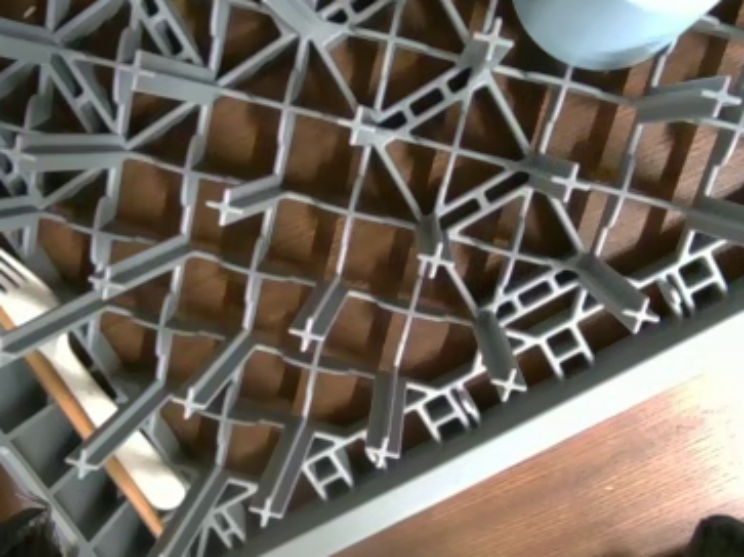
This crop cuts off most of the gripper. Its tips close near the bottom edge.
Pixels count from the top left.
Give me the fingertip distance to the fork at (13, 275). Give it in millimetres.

Approximately 285 mm.

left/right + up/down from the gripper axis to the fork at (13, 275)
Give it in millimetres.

Left 174 mm, down 47 mm.

